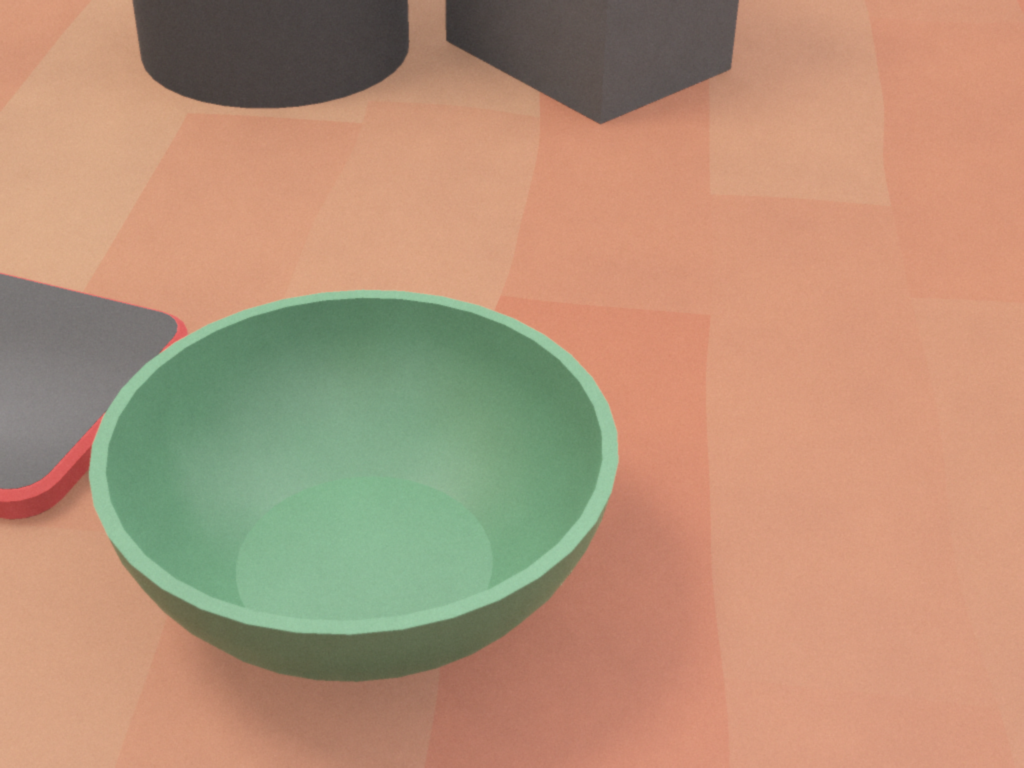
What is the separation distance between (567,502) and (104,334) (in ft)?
0.42

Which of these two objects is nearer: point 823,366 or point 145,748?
point 145,748

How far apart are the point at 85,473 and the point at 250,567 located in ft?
0.17

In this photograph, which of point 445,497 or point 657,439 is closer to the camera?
point 445,497

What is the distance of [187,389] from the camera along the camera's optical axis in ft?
1.00

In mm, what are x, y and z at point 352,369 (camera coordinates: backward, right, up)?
(-324, -35, 3)

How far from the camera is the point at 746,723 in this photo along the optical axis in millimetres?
277

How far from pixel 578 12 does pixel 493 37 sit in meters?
0.04

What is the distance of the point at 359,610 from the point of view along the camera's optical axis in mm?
292

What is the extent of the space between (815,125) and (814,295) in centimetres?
9.3

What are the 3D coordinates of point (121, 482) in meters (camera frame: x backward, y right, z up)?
(-0.283, -0.074, -0.019)

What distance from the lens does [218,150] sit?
440mm

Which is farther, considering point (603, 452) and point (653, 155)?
point (653, 155)

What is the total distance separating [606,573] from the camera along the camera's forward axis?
30.6 centimetres

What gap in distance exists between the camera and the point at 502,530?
0.31 m

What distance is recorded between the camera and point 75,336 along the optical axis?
0.35 meters

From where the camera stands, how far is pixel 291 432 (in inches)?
12.63
